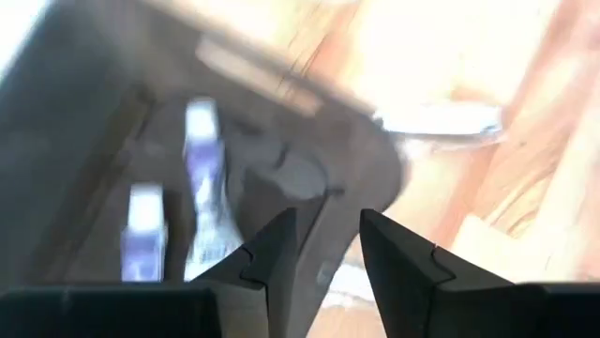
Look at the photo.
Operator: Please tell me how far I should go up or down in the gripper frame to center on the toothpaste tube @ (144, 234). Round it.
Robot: Down: 3 centimeters
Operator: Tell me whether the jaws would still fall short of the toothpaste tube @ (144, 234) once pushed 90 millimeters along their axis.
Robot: No
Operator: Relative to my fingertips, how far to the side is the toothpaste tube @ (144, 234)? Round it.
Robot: Left: 10 centimeters
